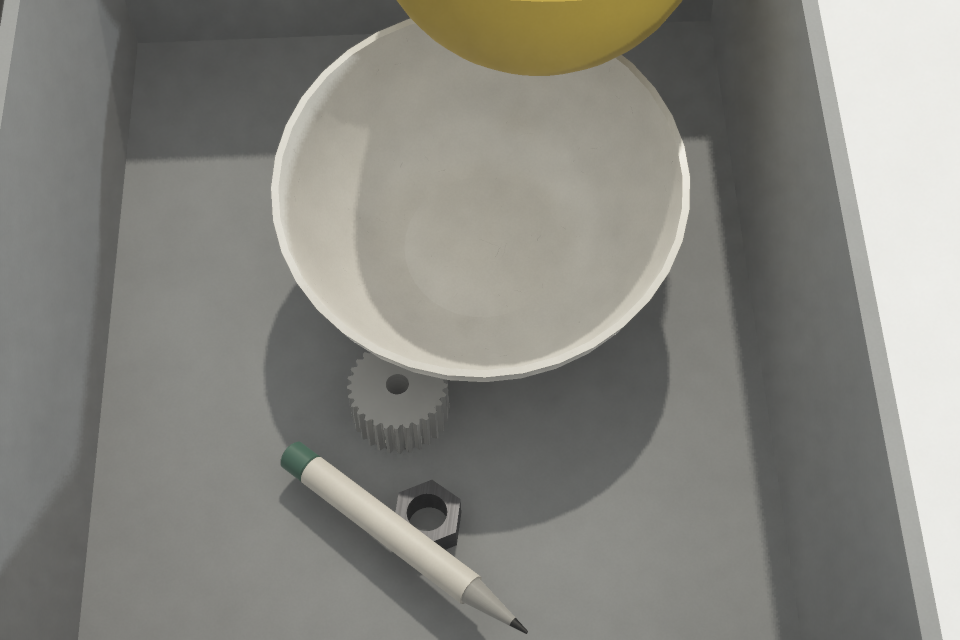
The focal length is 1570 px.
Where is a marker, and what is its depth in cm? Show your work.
Position in the image: (394, 532)
Endpoints: (285, 450), (527, 632)
Apparent span = √((527 − 285)² + (632 − 450)²) = 303 px
Real span ≈ 12.6 cm
Distance = focal length × real span ÷ apparent span = 1570 × 12.6 ÷ 303 = 65.3 cm
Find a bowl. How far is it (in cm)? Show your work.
Position in the image: (477, 206)
Endpoints: (273, 173), (681, 242)
Apparent span = √((681 − 273)² + (242 − 173)²) = 414 px
Real span ≈ 17.0 cm
Distance = focal length × real span ÷ apparent span = 1570 × 17.0 ÷ 414 = 64.5 cm
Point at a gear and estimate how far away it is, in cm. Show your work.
Position in the image: (396, 404)
Endpoints: (347, 391), (443, 425)
Apparent span = √((443 − 347)² + (425 − 391)²) = 102 px
Real span ≈ 4.4 cm
Distance = focal length × real span ÷ apparent span = 1570 × 4.4 ÷ 102 = 67.7 cm
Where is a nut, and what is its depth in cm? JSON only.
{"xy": [435, 500], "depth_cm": 64.9}
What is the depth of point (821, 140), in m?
0.55
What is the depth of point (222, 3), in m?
0.77
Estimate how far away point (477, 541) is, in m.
0.65
